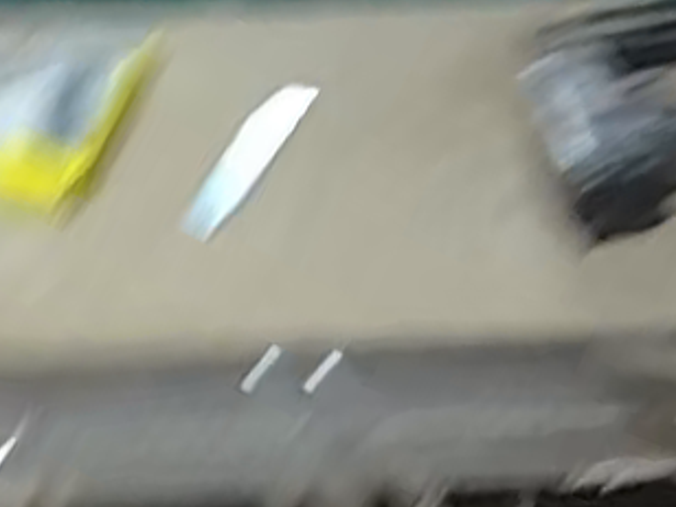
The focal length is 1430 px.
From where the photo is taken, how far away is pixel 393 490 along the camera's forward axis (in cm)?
86.9

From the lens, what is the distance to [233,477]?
87.7 centimetres

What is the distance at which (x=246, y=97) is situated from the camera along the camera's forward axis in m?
0.866

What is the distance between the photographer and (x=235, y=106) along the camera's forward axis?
2.829 ft

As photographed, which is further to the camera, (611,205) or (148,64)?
(148,64)

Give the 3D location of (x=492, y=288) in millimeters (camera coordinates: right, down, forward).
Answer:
(85, 19, 784)

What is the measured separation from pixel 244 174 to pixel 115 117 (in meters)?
0.096

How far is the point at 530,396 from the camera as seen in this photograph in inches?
31.64

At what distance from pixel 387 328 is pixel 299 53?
0.202 metres

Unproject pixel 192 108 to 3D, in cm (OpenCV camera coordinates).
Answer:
(-8.6, -8.6, 85.0)

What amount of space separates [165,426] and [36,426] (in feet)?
0.251

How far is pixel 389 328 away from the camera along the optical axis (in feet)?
2.595

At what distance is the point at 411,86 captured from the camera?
87.7cm

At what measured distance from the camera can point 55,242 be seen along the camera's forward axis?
2.666 feet

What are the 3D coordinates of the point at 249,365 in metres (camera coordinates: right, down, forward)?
(-0.049, 0.062, 0.808)

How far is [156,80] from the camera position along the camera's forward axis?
0.862 meters

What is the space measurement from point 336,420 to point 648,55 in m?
0.288

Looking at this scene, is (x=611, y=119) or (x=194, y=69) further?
(x=194, y=69)

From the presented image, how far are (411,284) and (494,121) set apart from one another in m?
0.125

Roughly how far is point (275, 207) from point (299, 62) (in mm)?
116

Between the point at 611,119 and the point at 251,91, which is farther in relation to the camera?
the point at 251,91
